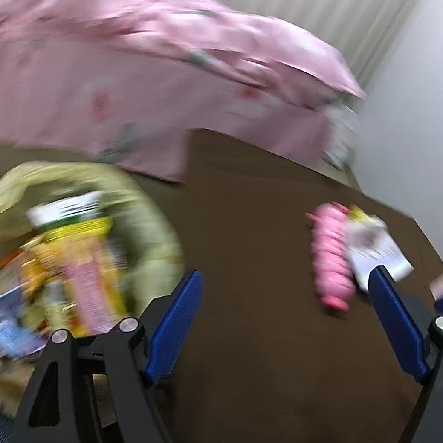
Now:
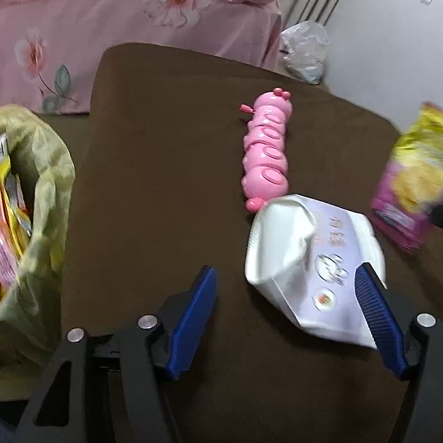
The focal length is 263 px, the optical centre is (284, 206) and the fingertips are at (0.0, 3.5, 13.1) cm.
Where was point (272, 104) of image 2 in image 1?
[333, 217]
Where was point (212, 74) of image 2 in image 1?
[281, 177]
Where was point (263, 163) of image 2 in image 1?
[332, 269]
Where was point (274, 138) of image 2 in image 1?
[338, 248]
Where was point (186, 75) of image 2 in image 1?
[262, 177]
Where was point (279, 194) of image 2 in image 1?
[348, 295]
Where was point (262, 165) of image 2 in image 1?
[331, 270]
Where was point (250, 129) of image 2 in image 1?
[316, 237]
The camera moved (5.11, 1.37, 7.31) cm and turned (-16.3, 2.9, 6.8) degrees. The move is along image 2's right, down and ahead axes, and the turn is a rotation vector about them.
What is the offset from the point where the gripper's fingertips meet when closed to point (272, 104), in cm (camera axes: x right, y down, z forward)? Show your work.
Match in image 1: (333, 217)
Lens distortion: small
With the camera's turn undone = (333, 217) rotated by (16.3, -2.9, -6.8) degrees = (317, 136)
Shift in x = 317 − 272 = 45 px
Pixels from centre = 317 − 284 = 33 px
Depth = (focal length × move right − pixels from centre × move ahead) ÷ shift = (263 × 5.11 − 33 × 7.31) ÷ 45 = (1343.93 − 241.23) ÷ 45 = 1102.7 ÷ 45 = 24.5 cm
Right of the camera ≈ -1.1 cm
Down from the camera ≈ -10.0 cm
From the fingertips = (right, down, depth) − fingertips = (-1.1, -10.0, 24.5) − (0.0, 3.5, 13.1) = (-1.1, -13.5, 11.4) cm
Would the fingertips close on that exact spot? no
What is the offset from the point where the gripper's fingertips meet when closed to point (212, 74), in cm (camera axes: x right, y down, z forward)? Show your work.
Match in image 1: (281, 177)
Lens distortion: too large to triangulate
Depth ≈ 27.8 cm
Right of the camera ≈ -8.6 cm
Down from the camera ≈ -15.8 cm
From the fingertips = (right, down, depth) − fingertips = (-8.6, -15.8, 27.8) − (0.0, 3.5, 13.1) = (-8.6, -19.3, 14.7) cm
Would the fingertips close on that exact spot? no
